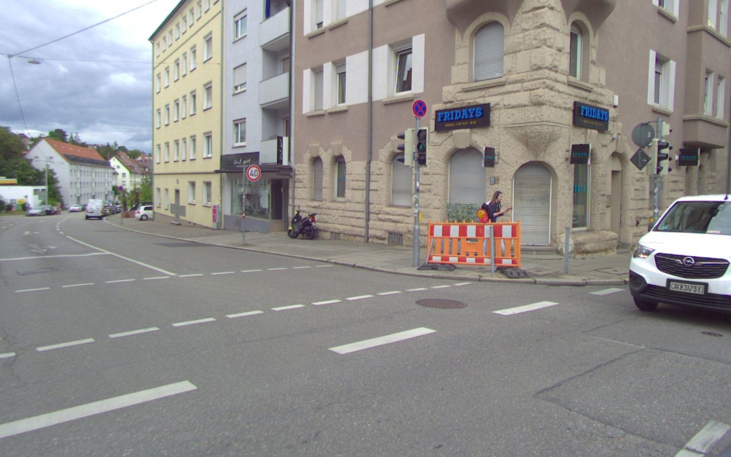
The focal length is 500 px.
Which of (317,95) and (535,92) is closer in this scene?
(535,92)

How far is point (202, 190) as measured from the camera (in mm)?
31306

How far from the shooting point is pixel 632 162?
16.0 meters

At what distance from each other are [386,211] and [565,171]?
5.96m

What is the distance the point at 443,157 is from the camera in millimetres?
14897

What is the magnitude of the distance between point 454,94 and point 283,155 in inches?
368

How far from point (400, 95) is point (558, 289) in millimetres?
8720

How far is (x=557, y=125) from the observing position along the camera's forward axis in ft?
41.6

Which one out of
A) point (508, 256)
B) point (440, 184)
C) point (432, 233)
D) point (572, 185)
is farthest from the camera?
point (440, 184)

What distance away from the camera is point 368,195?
1746 cm

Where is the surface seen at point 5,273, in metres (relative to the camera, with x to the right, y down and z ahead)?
(-8.30, 0.98, 11.28)

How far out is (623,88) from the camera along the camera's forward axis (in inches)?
597

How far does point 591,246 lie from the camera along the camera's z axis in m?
14.0

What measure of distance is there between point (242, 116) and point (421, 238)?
1423 centimetres

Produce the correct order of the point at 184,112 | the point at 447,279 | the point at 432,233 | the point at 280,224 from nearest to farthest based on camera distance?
the point at 447,279 → the point at 432,233 → the point at 280,224 → the point at 184,112

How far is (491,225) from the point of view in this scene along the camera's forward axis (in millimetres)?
10976

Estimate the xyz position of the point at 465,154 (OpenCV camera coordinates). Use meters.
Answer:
(2.91, -2.07, 14.50)

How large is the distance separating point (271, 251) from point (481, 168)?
23.0ft

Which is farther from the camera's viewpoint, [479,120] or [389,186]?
[389,186]

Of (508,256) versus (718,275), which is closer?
(718,275)

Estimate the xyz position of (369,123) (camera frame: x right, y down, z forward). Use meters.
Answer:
(0.11, -3.56, 17.32)

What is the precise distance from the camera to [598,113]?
1378 centimetres

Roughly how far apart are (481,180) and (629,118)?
5.49 meters
